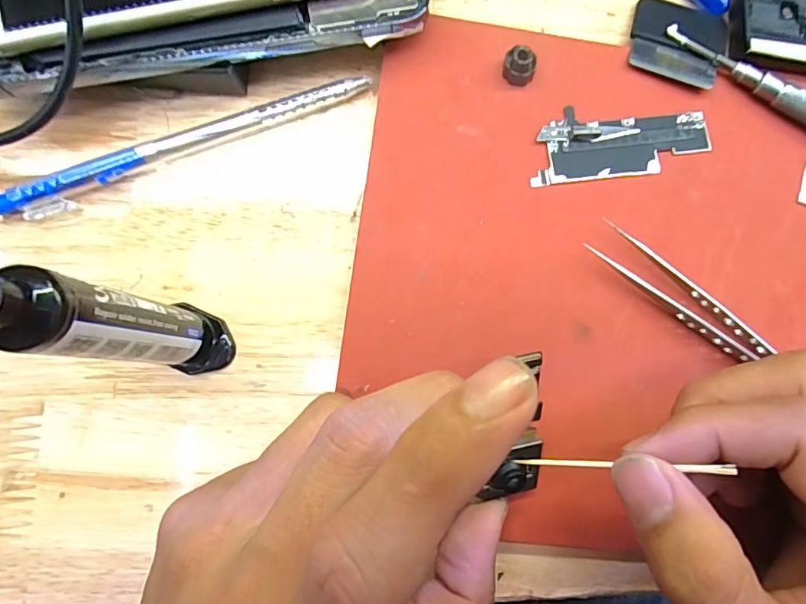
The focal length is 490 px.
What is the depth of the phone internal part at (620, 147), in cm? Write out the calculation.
Edge pixels: (536, 141), (706, 122)
Real size ≈ 6.7 cm
Size in the image = √((706 - 536)² + (141 - 122)²) = 171 px
Depth = focal length · real size / size in the image = 490 · 6.7 / 171 = 19.2 cm
